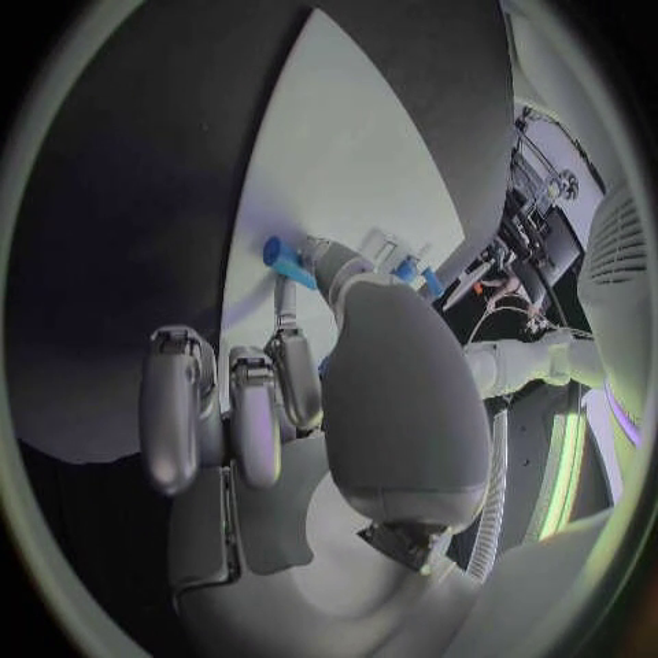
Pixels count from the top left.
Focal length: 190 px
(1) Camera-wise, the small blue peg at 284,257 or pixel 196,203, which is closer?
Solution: pixel 196,203
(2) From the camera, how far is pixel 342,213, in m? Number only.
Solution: 0.113
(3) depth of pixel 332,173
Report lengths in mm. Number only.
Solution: 87
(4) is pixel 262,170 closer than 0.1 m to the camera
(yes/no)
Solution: yes
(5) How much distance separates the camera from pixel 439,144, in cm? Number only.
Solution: 10.1
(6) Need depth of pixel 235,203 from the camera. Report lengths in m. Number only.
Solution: 0.075
